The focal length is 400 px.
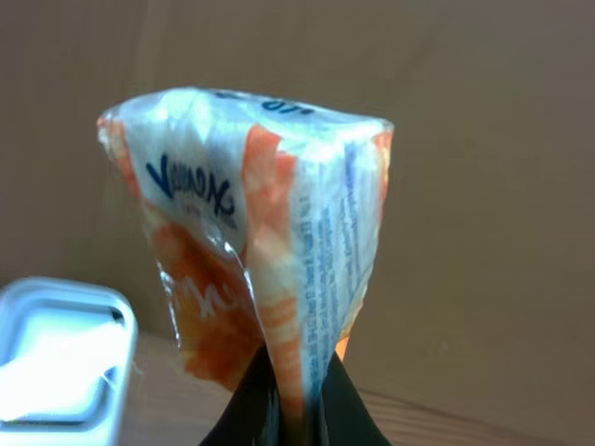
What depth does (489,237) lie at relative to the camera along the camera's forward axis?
1.004 feet

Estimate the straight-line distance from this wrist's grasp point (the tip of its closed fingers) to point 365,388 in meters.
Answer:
0.40

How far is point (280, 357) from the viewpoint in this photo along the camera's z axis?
76 mm

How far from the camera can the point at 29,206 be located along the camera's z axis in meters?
0.31

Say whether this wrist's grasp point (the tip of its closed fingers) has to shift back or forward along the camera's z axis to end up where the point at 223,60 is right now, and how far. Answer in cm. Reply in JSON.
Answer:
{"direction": "forward", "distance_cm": 13.7}

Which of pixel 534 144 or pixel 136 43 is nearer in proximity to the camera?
pixel 136 43

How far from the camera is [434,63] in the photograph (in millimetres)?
228

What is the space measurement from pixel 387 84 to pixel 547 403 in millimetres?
436

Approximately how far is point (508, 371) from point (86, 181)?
0.44 m

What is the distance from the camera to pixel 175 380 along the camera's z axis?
380 mm

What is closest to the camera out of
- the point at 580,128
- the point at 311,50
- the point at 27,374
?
the point at 311,50

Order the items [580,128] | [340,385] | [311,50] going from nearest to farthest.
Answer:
[340,385] < [311,50] < [580,128]

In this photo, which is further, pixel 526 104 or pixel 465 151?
pixel 465 151

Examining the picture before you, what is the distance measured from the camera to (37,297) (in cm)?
29.7

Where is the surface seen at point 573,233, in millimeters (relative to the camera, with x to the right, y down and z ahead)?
(209, 8, 300)

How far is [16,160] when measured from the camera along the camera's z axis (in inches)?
11.26

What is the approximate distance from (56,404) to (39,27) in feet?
0.78

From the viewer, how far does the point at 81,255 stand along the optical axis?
1.129 ft

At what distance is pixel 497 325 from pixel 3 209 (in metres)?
0.44

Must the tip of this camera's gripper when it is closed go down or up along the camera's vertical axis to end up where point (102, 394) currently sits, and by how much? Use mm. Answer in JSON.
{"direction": "down", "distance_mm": 86}

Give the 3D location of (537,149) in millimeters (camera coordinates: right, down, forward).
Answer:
(157, -48, 259)

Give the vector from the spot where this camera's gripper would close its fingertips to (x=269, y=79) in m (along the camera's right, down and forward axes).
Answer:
(-0.018, -0.119, 0.143)

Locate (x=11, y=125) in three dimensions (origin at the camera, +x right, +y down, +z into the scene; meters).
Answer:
(-0.191, -0.065, 0.269)

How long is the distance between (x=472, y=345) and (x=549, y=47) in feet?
0.92

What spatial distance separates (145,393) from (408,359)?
257mm

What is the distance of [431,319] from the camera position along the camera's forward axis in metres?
0.37

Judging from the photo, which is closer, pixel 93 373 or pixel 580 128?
pixel 580 128
